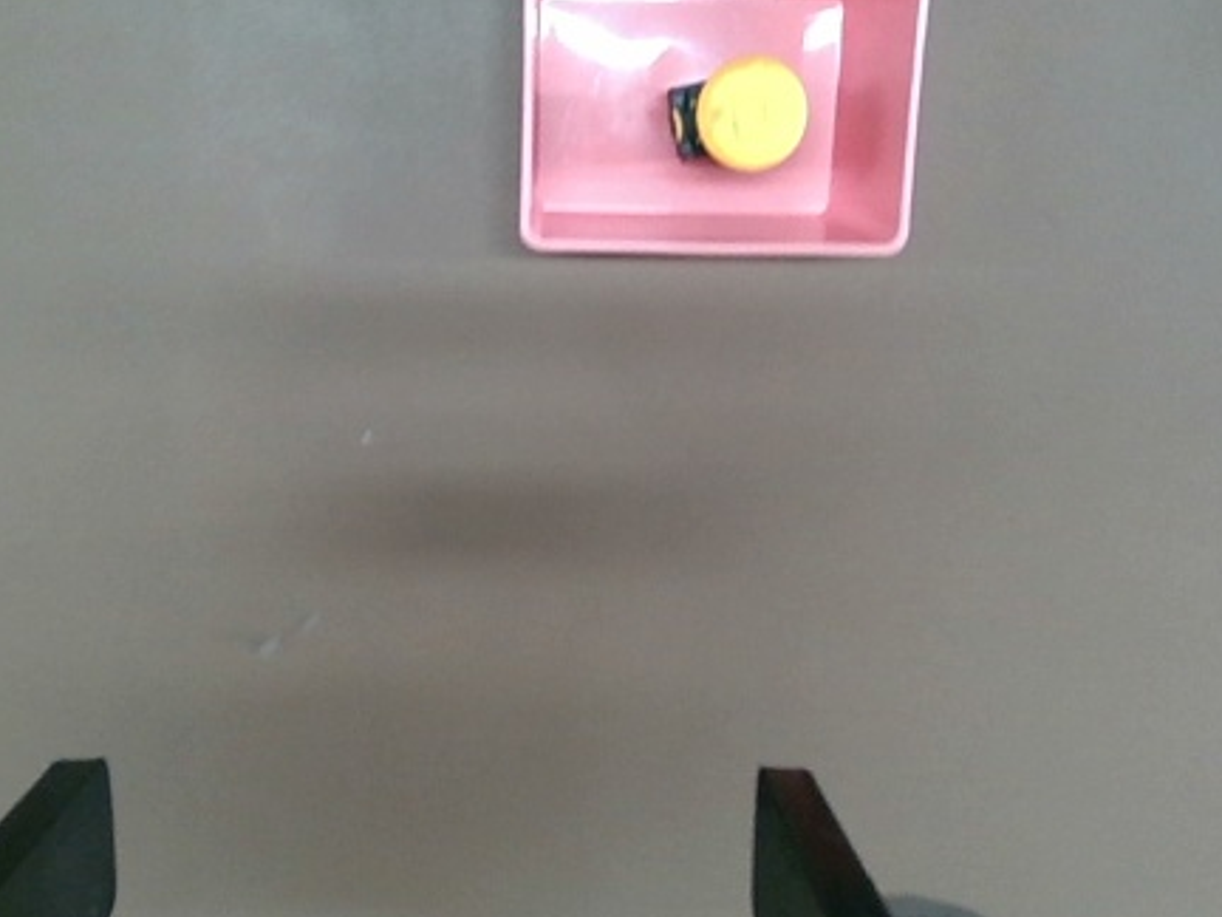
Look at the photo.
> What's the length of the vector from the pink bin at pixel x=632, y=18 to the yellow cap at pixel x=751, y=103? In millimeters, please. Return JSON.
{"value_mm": 91}
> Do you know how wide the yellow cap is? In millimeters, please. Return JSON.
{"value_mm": 39}
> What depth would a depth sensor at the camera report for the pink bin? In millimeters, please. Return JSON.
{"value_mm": 447}
